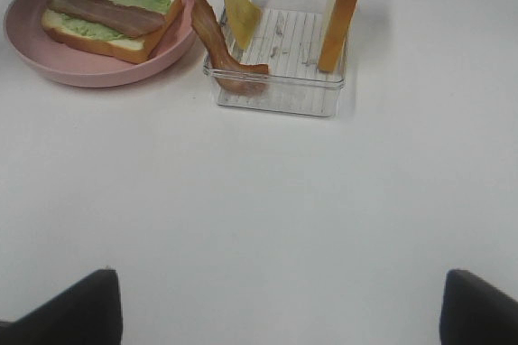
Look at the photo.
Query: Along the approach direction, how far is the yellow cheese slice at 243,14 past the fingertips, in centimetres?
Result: 42.7 centimetres
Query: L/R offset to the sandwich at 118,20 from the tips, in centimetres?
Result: Left: 16.0 centimetres
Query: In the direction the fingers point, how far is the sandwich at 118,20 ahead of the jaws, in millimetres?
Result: 398 millimetres
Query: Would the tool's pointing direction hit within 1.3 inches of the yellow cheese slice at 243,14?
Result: No
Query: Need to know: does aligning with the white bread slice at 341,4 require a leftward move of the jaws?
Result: No
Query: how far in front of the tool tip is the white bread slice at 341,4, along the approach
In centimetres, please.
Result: 34.3 centimetres
